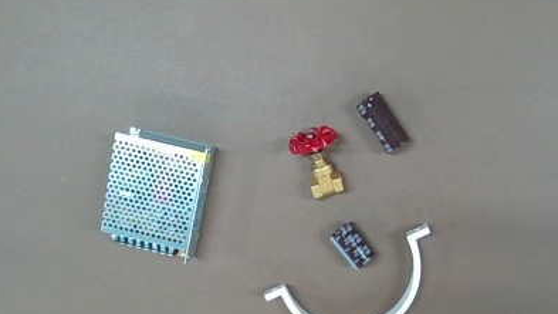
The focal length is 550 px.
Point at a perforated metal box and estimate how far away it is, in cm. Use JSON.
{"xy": [158, 179], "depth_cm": 59.4}
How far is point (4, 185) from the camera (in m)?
0.63
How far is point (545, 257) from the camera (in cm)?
62.6
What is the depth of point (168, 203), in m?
0.60
